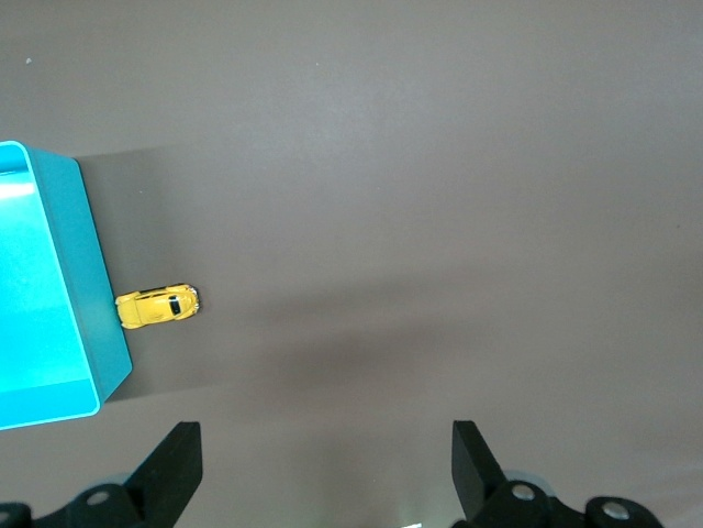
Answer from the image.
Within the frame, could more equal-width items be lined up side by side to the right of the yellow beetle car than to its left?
Yes.
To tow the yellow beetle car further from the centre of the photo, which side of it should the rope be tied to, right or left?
Left.
